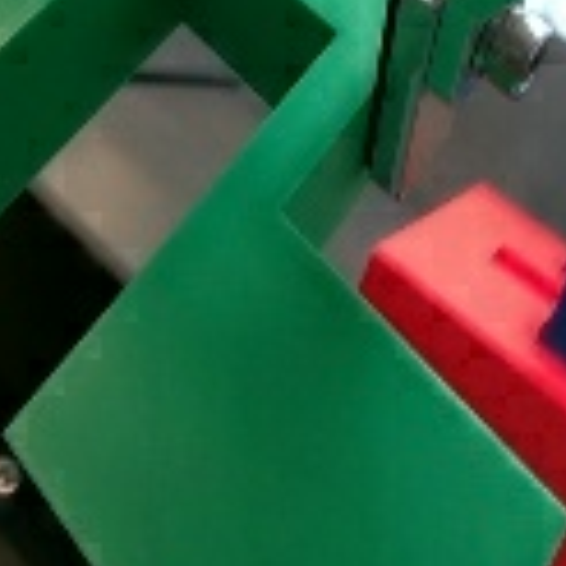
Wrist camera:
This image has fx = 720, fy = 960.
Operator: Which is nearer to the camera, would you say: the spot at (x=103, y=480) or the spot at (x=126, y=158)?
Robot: Out of the spot at (x=103, y=480) and the spot at (x=126, y=158), closest to the camera is the spot at (x=103, y=480).
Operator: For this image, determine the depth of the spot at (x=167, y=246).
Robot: From the lens, the spot at (x=167, y=246) is about 155 mm away.
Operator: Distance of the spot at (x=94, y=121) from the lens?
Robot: The depth of the spot at (x=94, y=121) is 393 mm.
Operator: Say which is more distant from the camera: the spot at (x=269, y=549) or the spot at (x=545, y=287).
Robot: Comparing the spot at (x=545, y=287) and the spot at (x=269, y=549), the more distant object is the spot at (x=545, y=287).
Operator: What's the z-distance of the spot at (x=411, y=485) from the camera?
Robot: From the viewpoint of this photo, the spot at (x=411, y=485) is 141 mm away.
